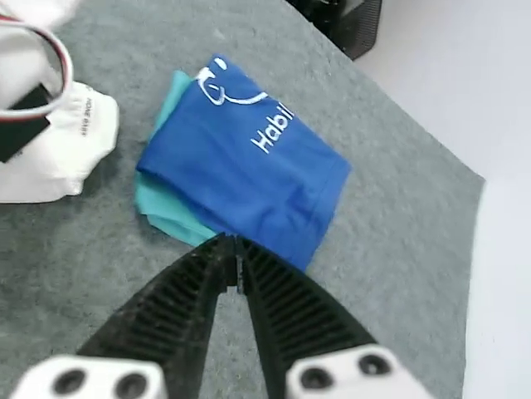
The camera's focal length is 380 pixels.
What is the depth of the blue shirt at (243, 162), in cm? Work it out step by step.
Real size ≈ 17.5 cm
Edges: (174, 108), (327, 228)
Apparent size = √((327 - 174)² + (228 - 108)²) = 194 px
Depth = focal length · real size / apparent size = 380 · 17.5 / 194 = 34.3 cm
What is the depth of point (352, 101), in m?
0.478
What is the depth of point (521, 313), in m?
0.464
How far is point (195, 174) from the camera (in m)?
0.298
